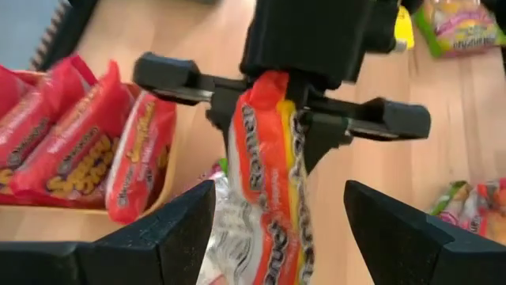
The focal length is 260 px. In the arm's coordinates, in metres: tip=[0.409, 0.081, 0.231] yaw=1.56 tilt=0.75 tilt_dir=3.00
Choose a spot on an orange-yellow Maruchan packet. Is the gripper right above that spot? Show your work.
Orange-yellow Maruchan packet: pixel (269, 190)
Where the gripper would land: (278, 189)
Offset right in the picture: about -0.005 m
Offset up in the picture: about -0.002 m
Picture right, in the arm's axes = (cos(yaw), sin(yaw)) = (cos(1.56), sin(1.56)) = (0.011, 1.000)
Picture up, in the arm's axes = (-sin(yaw), cos(yaw)) = (-1.000, 0.011)
Move = offset right * picture right + offset up * picture up = -0.005 * (0.011, 1.000) + (-0.002) * (-1.000, 0.011) = (0.002, -0.005) m
New position = tip + move = (0.409, 0.081) + (0.002, -0.005) = (0.411, 0.076) m
Distance to move = sqrt(0.002^2 + (-0.005)^2) = 0.005 m
Lined up (within 0.02 m)? 0.005 < 0.02, so yes
